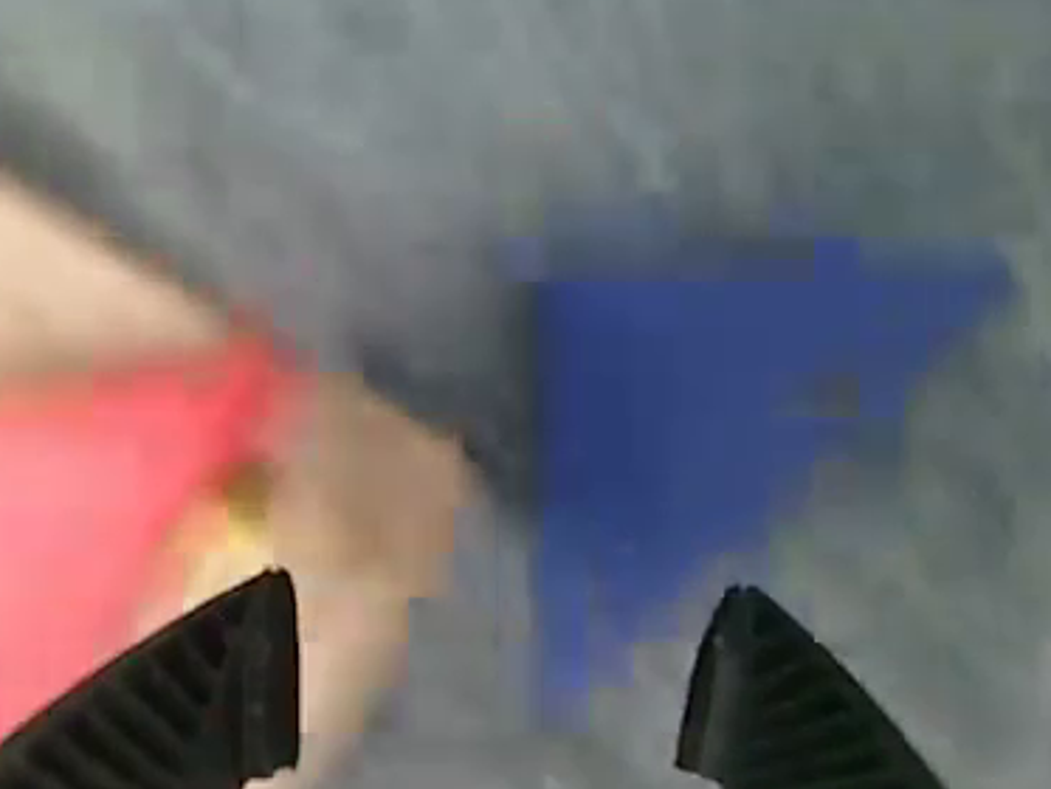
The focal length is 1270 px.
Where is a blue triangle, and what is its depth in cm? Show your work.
Pixel: (697, 381)
Endpoints: (578, 280), (787, 505)
Size in pixels = sqrt((787 - 578)**2 + (505 - 280)**2) = 307 px
True size ~ 3.5 cm
Depth = focal length * true size / size in pixels = 1270 * 3.5 / 307 = 14.5 cm
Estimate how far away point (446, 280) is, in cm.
13.7
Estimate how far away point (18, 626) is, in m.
0.138
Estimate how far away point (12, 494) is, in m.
0.133
